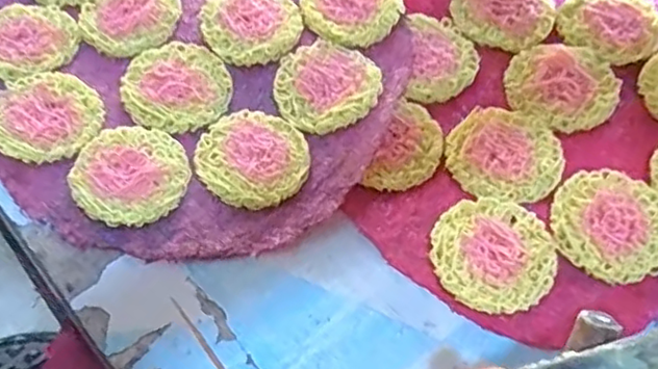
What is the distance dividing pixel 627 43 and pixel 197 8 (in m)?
0.34

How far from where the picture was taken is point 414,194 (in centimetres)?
47.3

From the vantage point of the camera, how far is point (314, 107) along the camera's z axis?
0.50 metres

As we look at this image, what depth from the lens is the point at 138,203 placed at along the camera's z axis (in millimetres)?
447

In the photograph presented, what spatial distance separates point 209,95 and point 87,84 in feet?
0.31

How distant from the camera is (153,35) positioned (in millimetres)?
531

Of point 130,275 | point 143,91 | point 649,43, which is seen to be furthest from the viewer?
point 649,43

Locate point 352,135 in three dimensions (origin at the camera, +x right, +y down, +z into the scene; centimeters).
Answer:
(1.6, -3.4, 48.4)

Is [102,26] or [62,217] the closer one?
[62,217]

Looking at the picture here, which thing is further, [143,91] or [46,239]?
[143,91]

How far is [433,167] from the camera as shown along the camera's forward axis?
48.2 cm

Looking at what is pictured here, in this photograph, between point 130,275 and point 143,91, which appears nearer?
point 130,275

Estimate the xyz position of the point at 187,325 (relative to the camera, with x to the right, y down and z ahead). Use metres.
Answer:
(-0.088, 0.088, 0.407)

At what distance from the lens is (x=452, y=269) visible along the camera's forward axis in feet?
1.41

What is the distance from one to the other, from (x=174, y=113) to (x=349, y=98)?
0.419ft

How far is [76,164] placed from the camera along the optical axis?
1.504 feet

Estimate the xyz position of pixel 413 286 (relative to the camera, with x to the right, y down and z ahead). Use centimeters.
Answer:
(5.5, 6.7, 43.3)

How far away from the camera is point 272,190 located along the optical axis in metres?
0.46

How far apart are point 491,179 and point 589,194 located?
0.07m

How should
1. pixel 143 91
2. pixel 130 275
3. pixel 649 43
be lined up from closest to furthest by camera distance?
pixel 130 275 → pixel 143 91 → pixel 649 43

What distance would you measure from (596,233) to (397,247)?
130 mm

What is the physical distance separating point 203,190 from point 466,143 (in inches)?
7.46

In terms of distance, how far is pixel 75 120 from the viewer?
0.48m
